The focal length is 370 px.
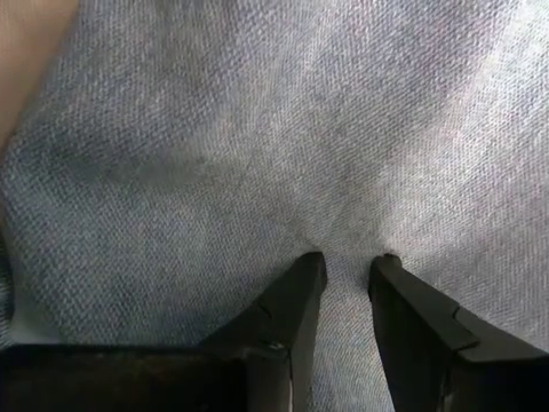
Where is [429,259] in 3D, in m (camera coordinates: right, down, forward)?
(0.046, 0.016, 0.106)

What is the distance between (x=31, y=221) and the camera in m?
0.099

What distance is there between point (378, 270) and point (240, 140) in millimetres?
49

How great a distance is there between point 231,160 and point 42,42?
0.058 metres

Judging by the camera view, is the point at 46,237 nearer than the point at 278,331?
No

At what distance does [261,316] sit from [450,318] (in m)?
0.035

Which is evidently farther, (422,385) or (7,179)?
(7,179)

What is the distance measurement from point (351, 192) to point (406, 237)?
0.021m

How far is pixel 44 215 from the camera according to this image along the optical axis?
9.9 cm

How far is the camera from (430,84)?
93 millimetres

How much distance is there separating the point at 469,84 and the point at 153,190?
3.49 inches

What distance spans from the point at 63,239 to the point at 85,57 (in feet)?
0.153

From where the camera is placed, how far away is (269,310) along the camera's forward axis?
0.071m

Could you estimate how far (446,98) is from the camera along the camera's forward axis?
94mm

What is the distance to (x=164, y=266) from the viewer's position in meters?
0.106

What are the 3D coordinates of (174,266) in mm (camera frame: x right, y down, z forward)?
(-28, 17, 107)

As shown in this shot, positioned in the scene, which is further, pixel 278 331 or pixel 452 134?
pixel 452 134

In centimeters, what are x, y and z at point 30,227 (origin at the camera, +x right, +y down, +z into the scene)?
(-6.3, 0.5, 9.9)

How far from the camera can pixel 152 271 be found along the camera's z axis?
10.6 cm

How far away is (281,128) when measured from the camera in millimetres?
99

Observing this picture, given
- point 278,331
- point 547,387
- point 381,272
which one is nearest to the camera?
point 547,387

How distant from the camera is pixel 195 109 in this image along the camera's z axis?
0.312ft

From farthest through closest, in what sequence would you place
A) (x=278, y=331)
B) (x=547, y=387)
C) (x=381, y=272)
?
(x=381, y=272) → (x=278, y=331) → (x=547, y=387)
